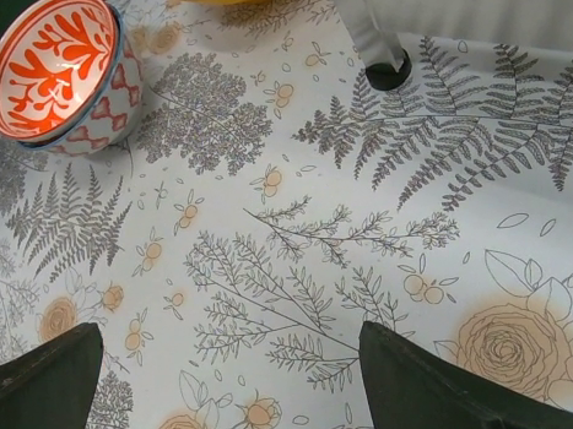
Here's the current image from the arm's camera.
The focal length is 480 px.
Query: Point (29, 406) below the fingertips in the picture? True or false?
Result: true
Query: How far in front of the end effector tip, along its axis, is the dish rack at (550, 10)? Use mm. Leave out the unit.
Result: 92
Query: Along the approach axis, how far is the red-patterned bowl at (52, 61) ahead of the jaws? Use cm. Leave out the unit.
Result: 28.0
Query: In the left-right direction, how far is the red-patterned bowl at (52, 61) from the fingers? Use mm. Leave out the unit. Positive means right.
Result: -140
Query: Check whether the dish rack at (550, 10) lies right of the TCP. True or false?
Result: true
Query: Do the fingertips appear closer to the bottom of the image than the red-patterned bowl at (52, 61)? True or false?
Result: true
